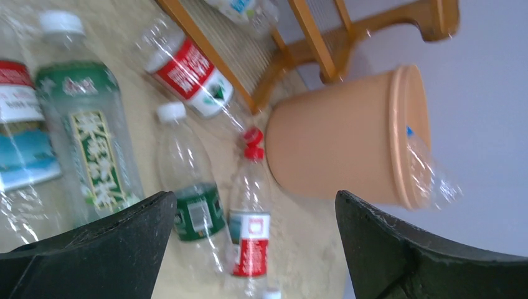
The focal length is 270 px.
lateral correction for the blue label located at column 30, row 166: left
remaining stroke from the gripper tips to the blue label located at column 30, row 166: 4.0 centimetres
